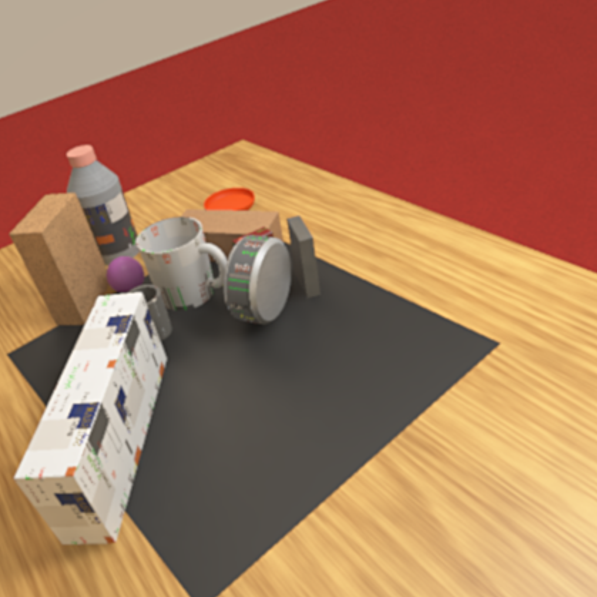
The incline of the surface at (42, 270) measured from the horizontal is 90°.
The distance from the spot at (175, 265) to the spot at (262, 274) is 10.2 cm.
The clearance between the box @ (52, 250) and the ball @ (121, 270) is 1.1 cm.
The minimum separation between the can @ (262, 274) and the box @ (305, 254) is 0.9 cm.
